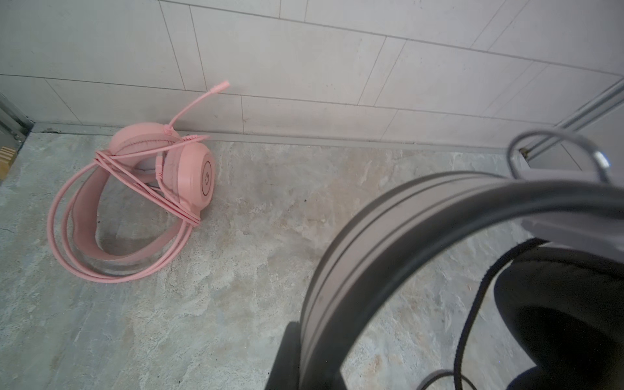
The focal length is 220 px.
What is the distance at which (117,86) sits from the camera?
14.72 inches

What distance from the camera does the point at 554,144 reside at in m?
0.576

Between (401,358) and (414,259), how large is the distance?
0.360m

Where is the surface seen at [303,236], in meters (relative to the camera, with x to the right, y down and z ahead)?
(0.003, 0.049, 0.385)

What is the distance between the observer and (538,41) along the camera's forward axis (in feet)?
1.240

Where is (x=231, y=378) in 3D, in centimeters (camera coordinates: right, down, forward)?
(-9.0, 20.7, 28.2)

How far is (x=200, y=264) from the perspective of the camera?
33.6 cm

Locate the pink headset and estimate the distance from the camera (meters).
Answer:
[188, 175], 0.297 meters

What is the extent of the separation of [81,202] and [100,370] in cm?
20.3

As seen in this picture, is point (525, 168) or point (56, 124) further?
point (525, 168)

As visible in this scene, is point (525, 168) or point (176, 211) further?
point (525, 168)

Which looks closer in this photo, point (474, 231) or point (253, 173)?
point (474, 231)

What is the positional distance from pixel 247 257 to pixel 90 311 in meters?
0.210

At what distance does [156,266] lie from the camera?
0.316 meters

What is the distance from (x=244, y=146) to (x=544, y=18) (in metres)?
0.539

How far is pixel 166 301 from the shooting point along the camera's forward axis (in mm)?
307

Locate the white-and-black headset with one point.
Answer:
(388, 216)

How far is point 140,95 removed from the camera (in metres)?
0.391

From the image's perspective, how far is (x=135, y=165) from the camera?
0.309 m
